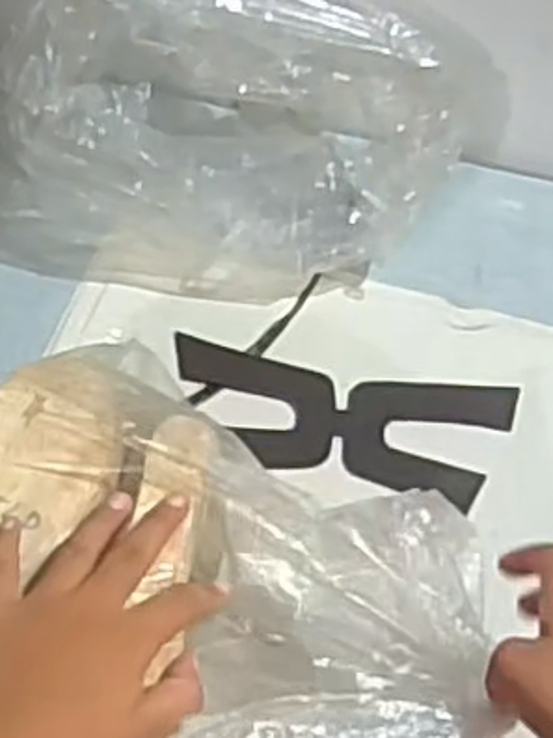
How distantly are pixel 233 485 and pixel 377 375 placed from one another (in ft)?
0.680

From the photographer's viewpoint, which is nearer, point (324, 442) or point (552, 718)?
point (552, 718)

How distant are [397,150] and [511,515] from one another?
0.766 ft

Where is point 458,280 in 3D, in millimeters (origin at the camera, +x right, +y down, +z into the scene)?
(124, -62, 787)

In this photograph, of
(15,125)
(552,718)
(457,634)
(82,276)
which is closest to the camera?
(552,718)

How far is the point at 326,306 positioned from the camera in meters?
0.764

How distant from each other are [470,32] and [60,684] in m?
0.506

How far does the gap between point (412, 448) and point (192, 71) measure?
270 millimetres

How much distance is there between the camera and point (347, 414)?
0.719m

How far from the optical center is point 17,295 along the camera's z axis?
0.750 m

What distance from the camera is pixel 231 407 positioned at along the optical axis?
713 millimetres

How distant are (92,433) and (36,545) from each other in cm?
7.0

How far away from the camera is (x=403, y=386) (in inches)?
28.97

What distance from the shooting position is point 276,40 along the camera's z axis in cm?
69.1

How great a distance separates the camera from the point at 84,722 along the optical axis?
0.462 meters

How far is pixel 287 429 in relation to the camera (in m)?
0.711

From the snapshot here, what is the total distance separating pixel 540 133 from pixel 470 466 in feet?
0.853

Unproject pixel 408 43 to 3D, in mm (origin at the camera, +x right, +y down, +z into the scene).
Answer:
(81, -198, 686)

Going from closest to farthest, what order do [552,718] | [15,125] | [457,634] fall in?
[552,718]
[457,634]
[15,125]

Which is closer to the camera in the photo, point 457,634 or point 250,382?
point 457,634

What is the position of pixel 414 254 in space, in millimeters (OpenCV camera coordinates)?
(95, -80, 792)

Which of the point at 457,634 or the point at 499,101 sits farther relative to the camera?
the point at 499,101

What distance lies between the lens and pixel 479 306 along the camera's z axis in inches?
30.56
